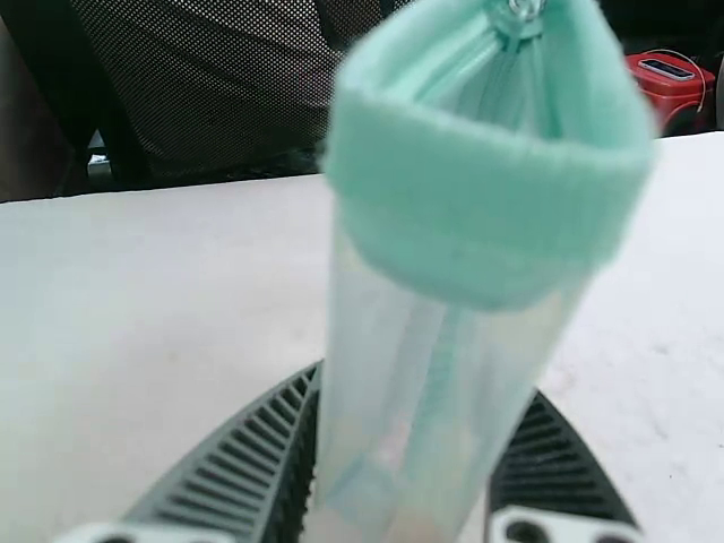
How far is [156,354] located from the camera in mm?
287

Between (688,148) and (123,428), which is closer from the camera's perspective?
(123,428)

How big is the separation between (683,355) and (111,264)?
1.148ft

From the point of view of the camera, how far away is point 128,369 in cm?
28.0

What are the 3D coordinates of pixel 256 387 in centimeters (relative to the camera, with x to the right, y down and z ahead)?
(-5.5, 6.2, 26.8)

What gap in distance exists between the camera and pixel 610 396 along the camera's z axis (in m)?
0.26

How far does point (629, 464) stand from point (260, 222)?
26.6cm

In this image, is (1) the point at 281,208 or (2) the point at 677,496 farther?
(1) the point at 281,208

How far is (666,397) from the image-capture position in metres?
0.26

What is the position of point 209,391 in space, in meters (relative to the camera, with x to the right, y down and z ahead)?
(-0.079, 0.064, 0.268)

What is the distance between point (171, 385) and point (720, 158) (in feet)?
1.43

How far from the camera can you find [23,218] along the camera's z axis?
15.04 inches

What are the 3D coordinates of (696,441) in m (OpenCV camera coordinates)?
(0.158, 0.081, 0.241)

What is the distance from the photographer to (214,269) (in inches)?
13.14

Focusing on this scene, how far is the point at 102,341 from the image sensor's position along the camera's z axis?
0.29m

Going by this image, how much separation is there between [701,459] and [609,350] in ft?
0.22

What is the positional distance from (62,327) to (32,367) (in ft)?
0.09

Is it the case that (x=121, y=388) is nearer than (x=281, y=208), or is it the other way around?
(x=121, y=388)

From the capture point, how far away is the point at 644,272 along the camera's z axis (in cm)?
32.2

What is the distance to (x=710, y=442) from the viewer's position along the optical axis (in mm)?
240

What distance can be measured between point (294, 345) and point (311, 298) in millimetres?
37
